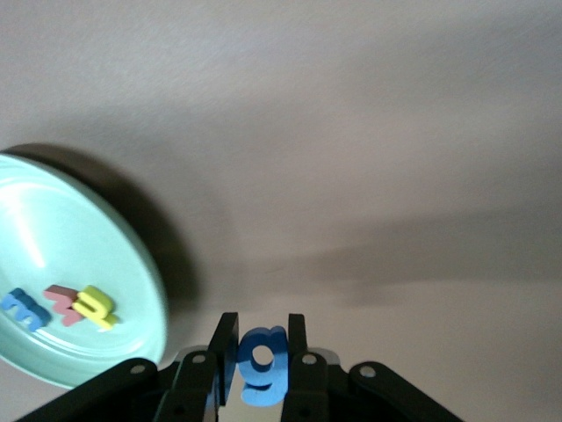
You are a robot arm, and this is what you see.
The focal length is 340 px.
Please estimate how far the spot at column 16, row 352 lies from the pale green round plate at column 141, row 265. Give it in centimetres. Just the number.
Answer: 18.5
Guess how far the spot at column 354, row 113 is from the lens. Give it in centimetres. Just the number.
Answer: 17.3
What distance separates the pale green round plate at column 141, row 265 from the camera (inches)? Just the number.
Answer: 7.9
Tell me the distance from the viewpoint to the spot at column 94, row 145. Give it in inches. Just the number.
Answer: 8.2
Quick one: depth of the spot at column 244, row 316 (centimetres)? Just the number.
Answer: 24.3
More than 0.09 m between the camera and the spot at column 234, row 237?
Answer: yes
